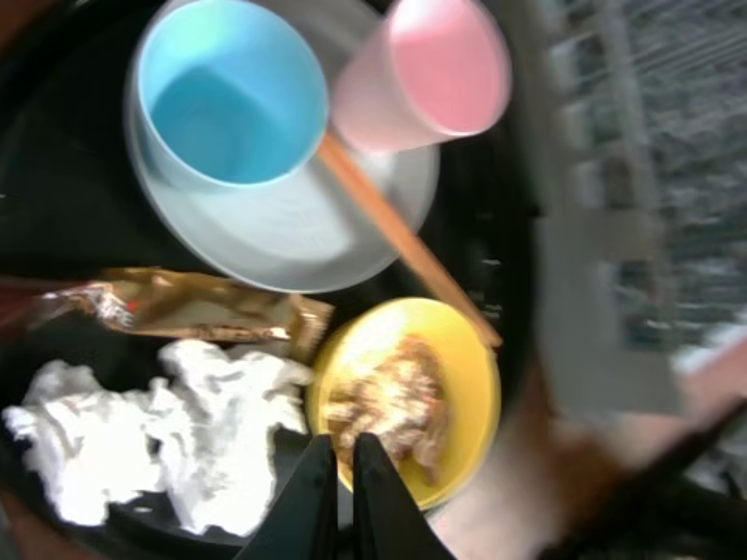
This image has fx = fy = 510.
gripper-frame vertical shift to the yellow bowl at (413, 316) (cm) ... down 8.3
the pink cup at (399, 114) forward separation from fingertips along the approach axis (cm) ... 19.7
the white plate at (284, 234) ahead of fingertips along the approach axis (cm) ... 21.3
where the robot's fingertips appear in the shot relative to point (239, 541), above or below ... above
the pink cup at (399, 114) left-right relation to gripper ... right
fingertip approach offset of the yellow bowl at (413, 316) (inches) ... 7.7
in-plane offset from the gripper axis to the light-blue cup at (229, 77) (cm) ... left 6.1, up 5.3
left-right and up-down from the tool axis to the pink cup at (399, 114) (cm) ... right 2.5, up 3.5
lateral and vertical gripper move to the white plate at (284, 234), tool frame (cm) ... left 3.9, down 3.6
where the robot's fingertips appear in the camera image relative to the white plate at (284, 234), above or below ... below
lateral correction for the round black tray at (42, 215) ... left
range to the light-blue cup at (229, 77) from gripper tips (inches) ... 8.6
